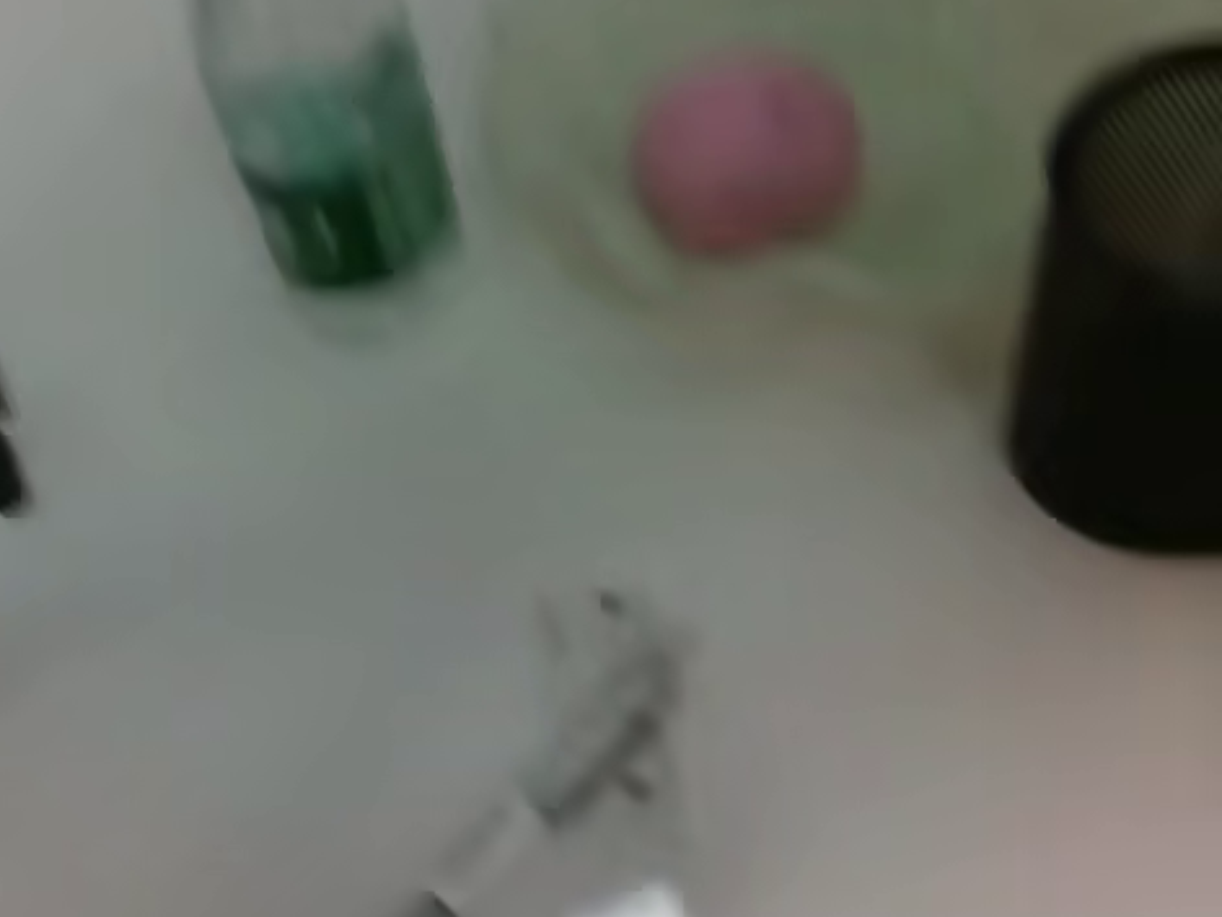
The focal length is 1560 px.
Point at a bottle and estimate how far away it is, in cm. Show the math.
Pixel: (309, 66)
Edges: (202, 77), (408, 16)
Apparent size = √((408 − 202)² + (77 − 16)²) = 215 px
Real size ≈ 6.1 cm
Depth = focal length × real size ÷ apparent size = 1560 × 6.1 ÷ 215 = 44.3 cm
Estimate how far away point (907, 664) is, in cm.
38.8
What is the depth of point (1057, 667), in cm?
38.2
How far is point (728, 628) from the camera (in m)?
0.402
